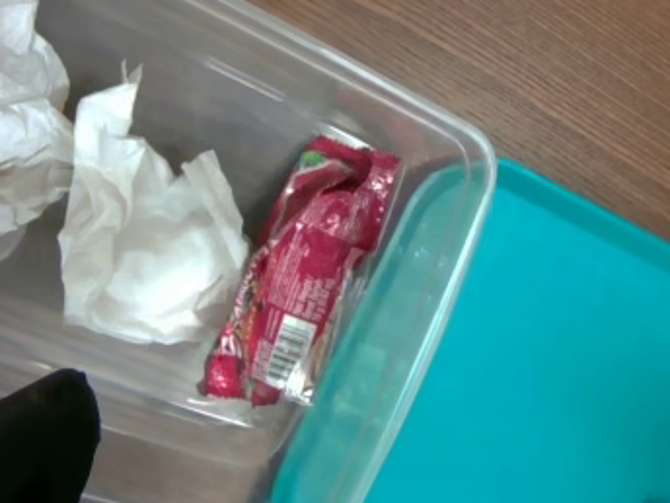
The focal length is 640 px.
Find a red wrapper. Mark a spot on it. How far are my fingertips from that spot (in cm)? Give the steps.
Where the fingertips would meet: at (393, 405), depth ≈ 9.5 cm
Red wrapper: at (326, 219), depth ≈ 30.2 cm
Forward = object depth − fingertip depth = 30.2 − 9.5 = 20.7 cm
Right of the fingertips ≈ -3.4 cm
Down from the fingertips ≈ -1.6 cm
Total distance = √(forward² + right² + down²) = √(20.7² + (-3.4)² + (-1.6)²) = 21.0 cm
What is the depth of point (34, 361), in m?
0.295
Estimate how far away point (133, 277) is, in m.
0.261
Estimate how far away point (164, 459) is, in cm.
31.4
